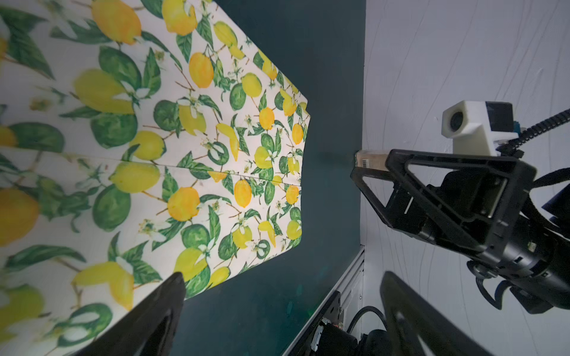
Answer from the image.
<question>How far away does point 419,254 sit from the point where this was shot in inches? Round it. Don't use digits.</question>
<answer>twenty inches</answer>
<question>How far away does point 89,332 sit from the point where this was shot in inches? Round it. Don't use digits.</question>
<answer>five inches</answer>
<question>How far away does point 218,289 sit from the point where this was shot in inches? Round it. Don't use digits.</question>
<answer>seven inches</answer>
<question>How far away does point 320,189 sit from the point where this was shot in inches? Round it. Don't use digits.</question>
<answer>thirteen inches</answer>
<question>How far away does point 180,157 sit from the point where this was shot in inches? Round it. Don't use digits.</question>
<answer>six inches</answer>
